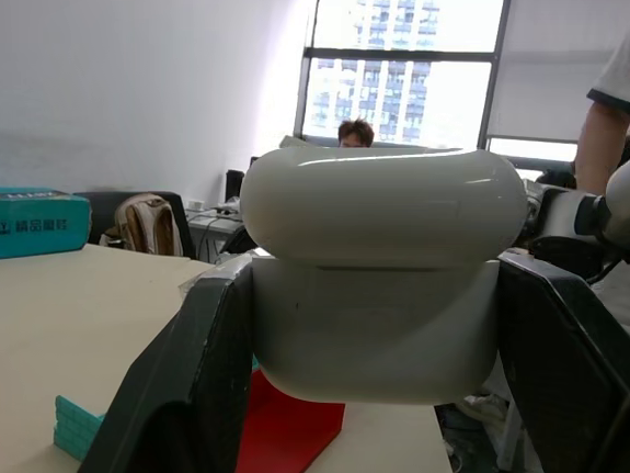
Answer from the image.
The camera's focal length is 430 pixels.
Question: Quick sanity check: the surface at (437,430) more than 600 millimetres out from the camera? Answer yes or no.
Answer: No

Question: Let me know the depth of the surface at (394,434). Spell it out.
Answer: Three hundred forty-seven millimetres

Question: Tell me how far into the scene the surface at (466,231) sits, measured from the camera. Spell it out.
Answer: Seventy-four millimetres

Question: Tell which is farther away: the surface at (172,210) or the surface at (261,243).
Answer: The surface at (172,210)

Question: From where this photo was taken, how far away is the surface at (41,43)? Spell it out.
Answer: Nine hundred forty-two millimetres

